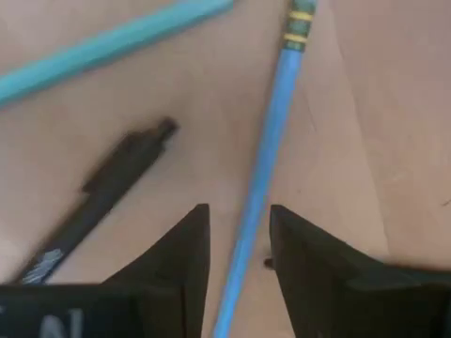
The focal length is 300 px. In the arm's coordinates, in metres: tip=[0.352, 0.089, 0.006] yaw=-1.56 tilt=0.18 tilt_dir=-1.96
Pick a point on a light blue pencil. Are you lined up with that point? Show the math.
Light blue pencil: at (270, 149)
Spot straight below the gripper: (233, 189)
Offset right in the image ≈ 0.015 m
Offset up in the image ≈ 0.017 m
Image right, in the arm's axes = (cos(yaw), sin(yaw)) = (cos(-1.56), sin(-1.56)) = (0.011, -1.000)
Image up, in the arm's axes = (-sin(yaw), cos(yaw)) = (1.000, 0.011)
Move = offset right × image right + offset up × image up = 0.015 × (0.011, -1.000) + 0.017 × (1.000, 0.011) = (0.017, -0.015) m
Target = tip + move = (0.352, 0.089) + (0.017, -0.015) = (0.369, 0.074) m
Distance to move = √(0.017² + (-0.015)²) = 0.023 m
Lined up (within 0.02 m)? 0.023 ≥ 0.02, so no
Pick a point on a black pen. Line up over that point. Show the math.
Black pen: at (101, 203)
Spot straight below the gripper: (233, 189)
Offset right in the image ≈ -0.052 m
Offset up in the image ≈ 0.002 m
Image right, in the arm's axes = (cos(yaw), sin(yaw)) = (cos(-1.56), sin(-1.56)) = (0.011, -1.000)
Image up, in the arm's axes = (-sin(yaw), cos(yaw)) = (1.000, 0.011)
Move = offset right × image right + offset up × image up = -0.052 × (0.011, -1.000) + 0.002 × (1.000, 0.011) = (0.001, 0.052) m
Target = tip + move = (0.352, 0.089) + (0.001, 0.052) = (0.353, 0.141) m
Distance to move = √(0.001² + 0.052²) = 0.052 m
Lined up to begin with (within 0.02 m)? 0.052 ≥ 0.02, so no
